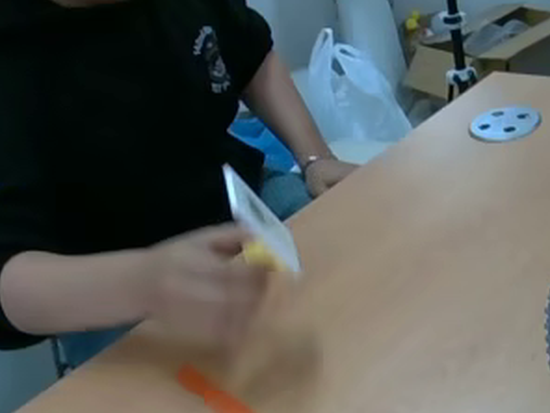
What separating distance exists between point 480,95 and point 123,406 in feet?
1.892

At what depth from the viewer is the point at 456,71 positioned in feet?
5.942

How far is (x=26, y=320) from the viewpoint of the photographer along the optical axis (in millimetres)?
669

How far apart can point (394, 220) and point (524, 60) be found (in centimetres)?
159.8

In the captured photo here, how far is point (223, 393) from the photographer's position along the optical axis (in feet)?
1.918

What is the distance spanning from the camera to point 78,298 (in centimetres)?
63.9

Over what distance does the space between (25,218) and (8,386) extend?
1.639 ft

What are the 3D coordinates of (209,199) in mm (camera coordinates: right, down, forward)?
(-93, -8, 1021)

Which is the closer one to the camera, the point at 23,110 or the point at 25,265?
the point at 25,265

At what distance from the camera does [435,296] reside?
0.622 meters

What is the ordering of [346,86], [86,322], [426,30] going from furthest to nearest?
[426,30]
[346,86]
[86,322]

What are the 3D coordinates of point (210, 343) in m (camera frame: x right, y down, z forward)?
(-0.058, 0.123, 0.645)

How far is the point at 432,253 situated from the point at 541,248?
0.091 m

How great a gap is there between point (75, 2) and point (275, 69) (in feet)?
1.236

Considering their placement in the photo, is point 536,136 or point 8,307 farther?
point 536,136

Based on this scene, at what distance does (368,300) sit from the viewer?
640 mm

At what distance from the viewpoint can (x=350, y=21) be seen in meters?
2.410

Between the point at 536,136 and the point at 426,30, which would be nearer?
the point at 536,136

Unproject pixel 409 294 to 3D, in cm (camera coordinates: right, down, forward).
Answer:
(11.4, 7.6, 63.3)

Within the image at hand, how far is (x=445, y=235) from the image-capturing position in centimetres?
69.2

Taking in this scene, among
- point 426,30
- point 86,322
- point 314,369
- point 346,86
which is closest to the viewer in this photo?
point 314,369

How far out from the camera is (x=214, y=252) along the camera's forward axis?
1.982ft

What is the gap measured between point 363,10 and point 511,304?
1924mm
